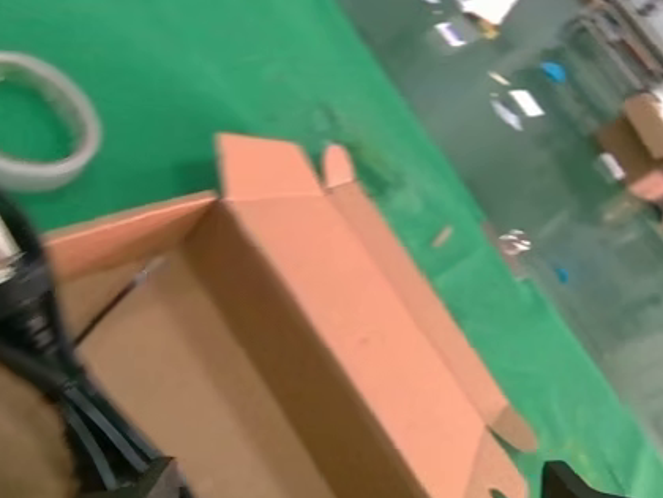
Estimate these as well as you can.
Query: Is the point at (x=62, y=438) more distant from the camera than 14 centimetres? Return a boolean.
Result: True
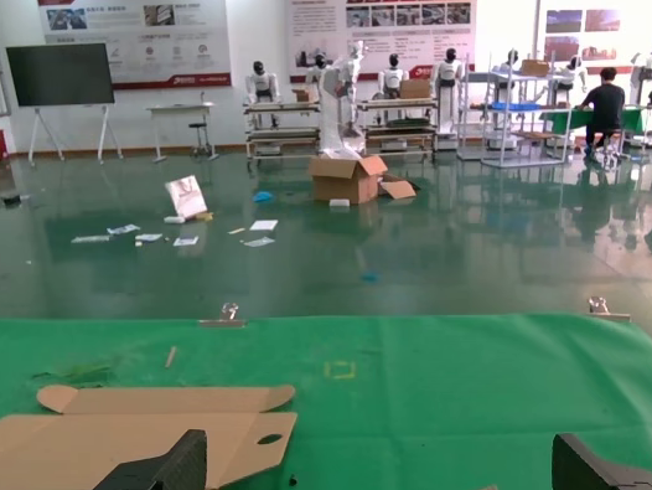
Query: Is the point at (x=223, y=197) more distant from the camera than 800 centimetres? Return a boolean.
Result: False
